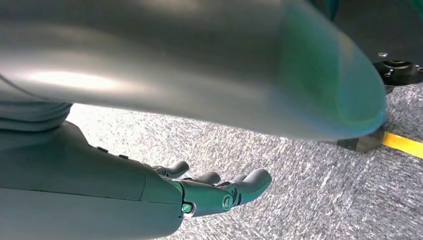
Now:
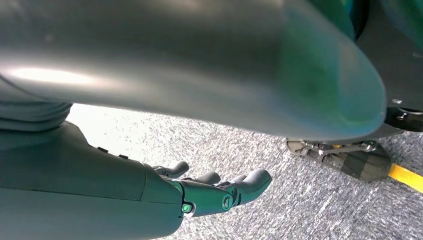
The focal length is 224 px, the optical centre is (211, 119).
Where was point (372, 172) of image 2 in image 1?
[367, 143]
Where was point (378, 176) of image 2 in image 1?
[373, 145]
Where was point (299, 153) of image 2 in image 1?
hidden
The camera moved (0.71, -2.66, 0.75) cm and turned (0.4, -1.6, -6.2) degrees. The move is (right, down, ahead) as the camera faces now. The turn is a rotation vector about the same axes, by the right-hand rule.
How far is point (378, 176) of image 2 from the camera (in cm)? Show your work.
Match in image 1: (373, 145)
Lens distortion: small
Corrected for the turn = (373, 145) rotated by (-0.4, 1.6, 6.2) degrees = (379, 165)
Disparity in y = 165 - 176 = -11 px
Pixels from centre = 165 - 119 = 46 px
Depth = (focal length · move down - pixels from centre · move ahead) / disparity = (224 · (-2.66) - 46 · 0.75) / (-11) = (-595.84 - 34.5) / (-11) = -630.34 / (-11) = 57.3 cm
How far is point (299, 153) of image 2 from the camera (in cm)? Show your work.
Match in image 1: hidden, so can't triangulate
Depth ≈ 70.1 cm
